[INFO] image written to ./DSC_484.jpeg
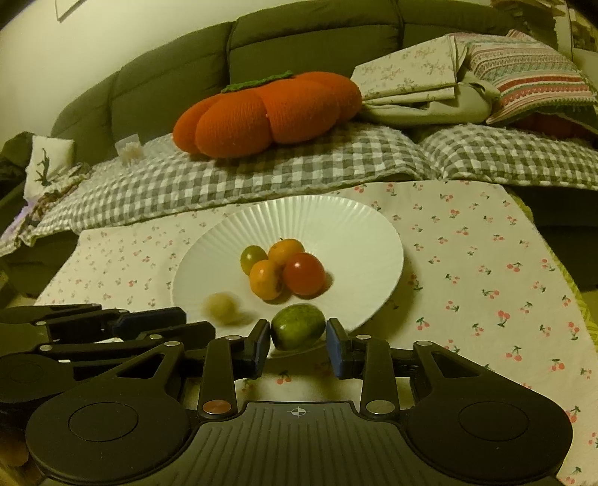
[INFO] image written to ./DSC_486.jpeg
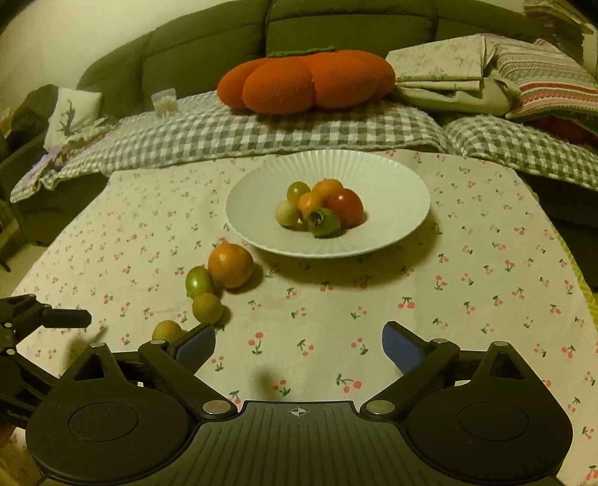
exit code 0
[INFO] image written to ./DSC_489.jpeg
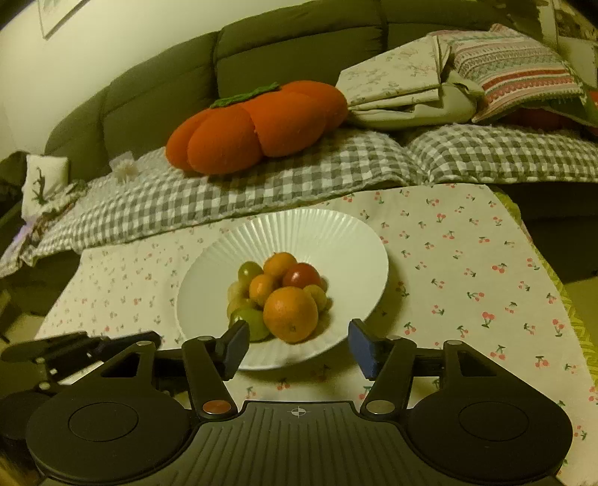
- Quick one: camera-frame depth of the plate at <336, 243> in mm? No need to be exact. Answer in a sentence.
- The estimated depth of the plate at <336, 243> from the camera is 298 millimetres.
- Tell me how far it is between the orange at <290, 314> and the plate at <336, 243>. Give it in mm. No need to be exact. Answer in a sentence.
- A straight line from the orange at <290, 314> to the plate at <336, 243> would be 123 millimetres long.
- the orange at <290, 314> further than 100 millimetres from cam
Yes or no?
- Yes.
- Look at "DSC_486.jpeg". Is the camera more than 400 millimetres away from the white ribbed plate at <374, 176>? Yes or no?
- No.
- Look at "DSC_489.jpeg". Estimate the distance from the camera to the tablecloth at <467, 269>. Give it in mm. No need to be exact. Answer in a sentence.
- The tablecloth at <467, 269> sits 250 millimetres from the camera.
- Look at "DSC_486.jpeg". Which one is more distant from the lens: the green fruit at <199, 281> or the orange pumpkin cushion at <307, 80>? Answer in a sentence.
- Of the green fruit at <199, 281> and the orange pumpkin cushion at <307, 80>, the camera is farther from the orange pumpkin cushion.
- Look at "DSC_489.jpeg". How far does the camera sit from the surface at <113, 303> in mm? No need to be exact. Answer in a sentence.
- The camera depth at the surface at <113, 303> is 356 millimetres.
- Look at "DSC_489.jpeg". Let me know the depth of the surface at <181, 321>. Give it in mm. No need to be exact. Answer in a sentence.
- Along the camera's viewing axis, the surface at <181, 321> is 239 millimetres out.
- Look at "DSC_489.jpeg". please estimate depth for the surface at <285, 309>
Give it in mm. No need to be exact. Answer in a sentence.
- The distance from the camera to the surface at <285, 309> is 201 millimetres.
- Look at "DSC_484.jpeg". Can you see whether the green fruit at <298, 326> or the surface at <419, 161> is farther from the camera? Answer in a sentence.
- Of the green fruit at <298, 326> and the surface at <419, 161>, the camera is farther from the surface at <419, 161>.
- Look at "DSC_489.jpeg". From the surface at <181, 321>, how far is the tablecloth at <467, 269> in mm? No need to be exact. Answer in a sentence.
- The 3D distance between the surface at <181, 321> and the tablecloth at <467, 269> comes to 286 millimetres.
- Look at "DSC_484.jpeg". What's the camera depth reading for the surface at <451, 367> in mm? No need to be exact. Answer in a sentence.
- The range from the camera to the surface at <451, 367> is 71 millimetres.
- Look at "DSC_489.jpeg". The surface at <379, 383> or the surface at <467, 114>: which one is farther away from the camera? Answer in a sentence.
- Between the surface at <379, 383> and the surface at <467, 114>, the more distant from the lens is the surface at <467, 114>.
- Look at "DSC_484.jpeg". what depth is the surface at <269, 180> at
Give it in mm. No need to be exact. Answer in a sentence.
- From where the picture was taken, the surface at <269, 180> is about 404 millimetres away.
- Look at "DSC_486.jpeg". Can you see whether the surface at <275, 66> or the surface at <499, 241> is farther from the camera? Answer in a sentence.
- Between the surface at <275, 66> and the surface at <499, 241>, the more distant from the lens is the surface at <275, 66>.
